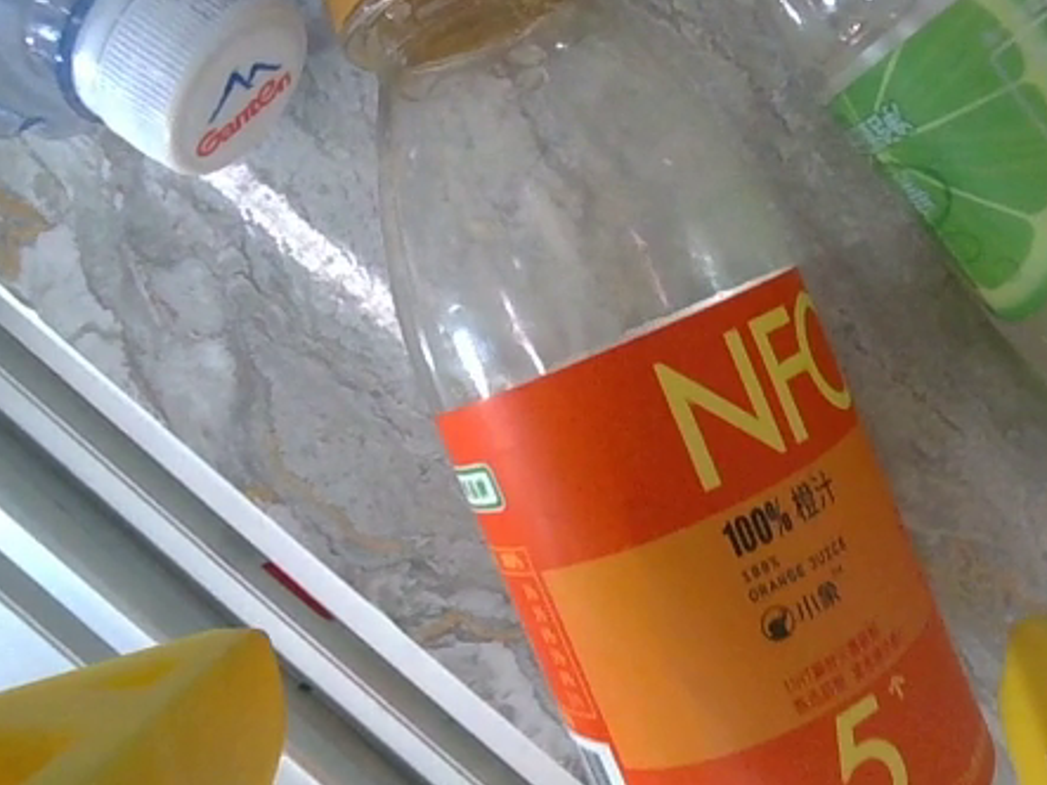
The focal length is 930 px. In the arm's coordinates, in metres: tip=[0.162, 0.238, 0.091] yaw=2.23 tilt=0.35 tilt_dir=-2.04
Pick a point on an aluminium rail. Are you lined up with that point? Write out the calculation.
Aluminium rail: at (109, 530)
Where the gripper would land: (663, 593)
Gap right in the image ≈ -0.128 m
Gap up in the image ≈ -0.021 m (measured parallel to the ground, though from here the point appears above the landing spot)
Image right, in the arm's axes = (cos(yaw), sin(yaw)) = (cos(2.23), sin(2.23)) = (-0.612, 0.790)
Image up, in the arm's axes = (-sin(yaw), cos(yaw)) = (-0.790, -0.612)
Move = gap right × image right + gap up × image up = -0.128 × (-0.612, 0.790) + (-0.021) × (-0.790, -0.612) = (0.095, -0.088) m
New position = tip + move = (0.162, 0.238) + (0.095, -0.088) = (0.257, 0.150) m
Distance to move = √(0.095² + (-0.088)²) = 0.129 m
Lined up (within 0.02 m)? 0.129 ≥ 0.02, so no
